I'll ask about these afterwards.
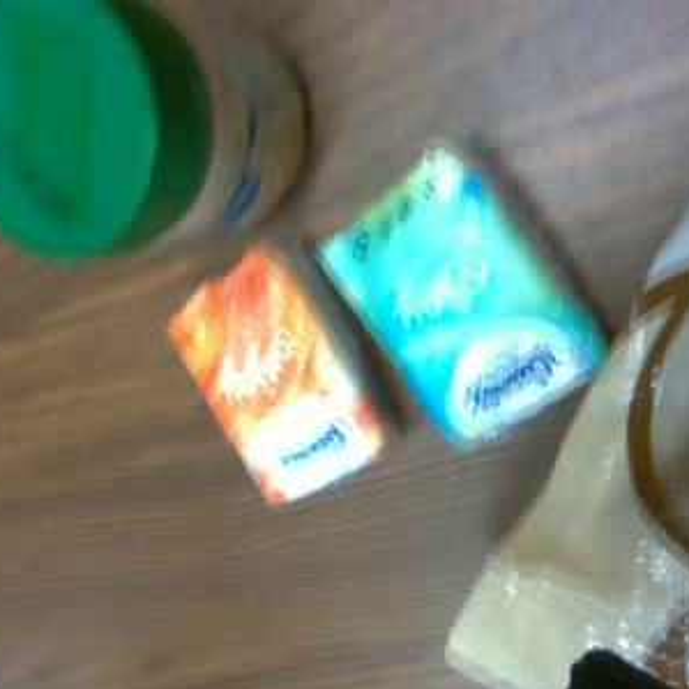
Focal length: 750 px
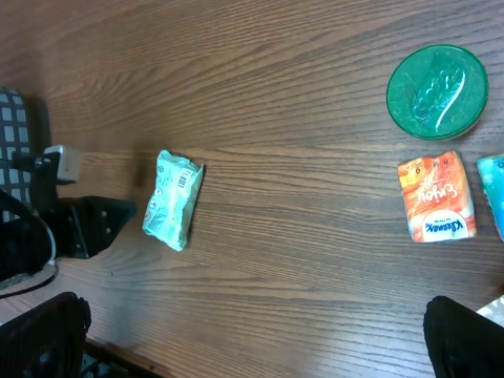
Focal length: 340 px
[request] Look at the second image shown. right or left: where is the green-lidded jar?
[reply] right
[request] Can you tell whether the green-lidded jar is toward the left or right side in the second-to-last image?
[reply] left
